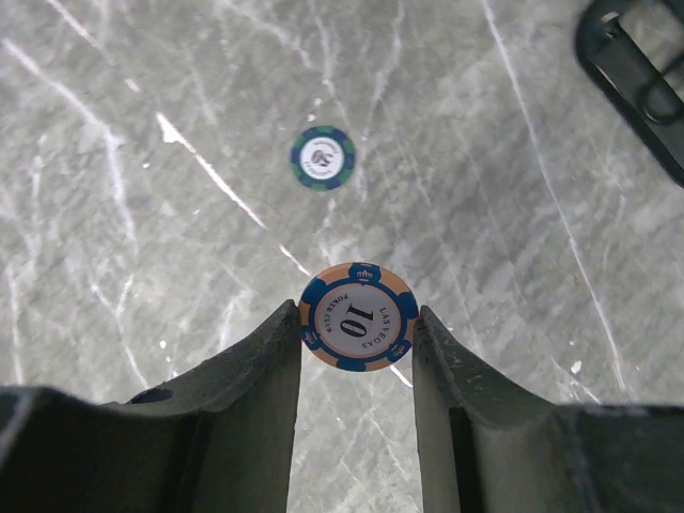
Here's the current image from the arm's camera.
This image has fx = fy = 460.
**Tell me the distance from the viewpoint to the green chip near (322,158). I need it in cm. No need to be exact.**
The camera is 29 centimetres from the green chip near (322,158).

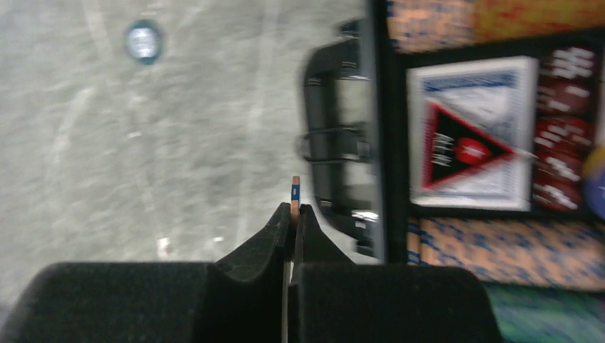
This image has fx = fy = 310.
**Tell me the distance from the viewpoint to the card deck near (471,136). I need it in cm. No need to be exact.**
The camera is 19 centimetres from the card deck near (471,136).

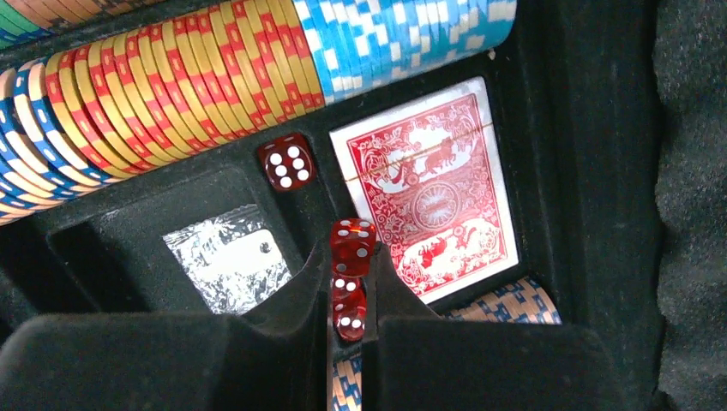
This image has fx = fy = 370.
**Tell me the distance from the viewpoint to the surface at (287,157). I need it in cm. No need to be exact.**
The camera is 14 centimetres from the surface at (287,157).

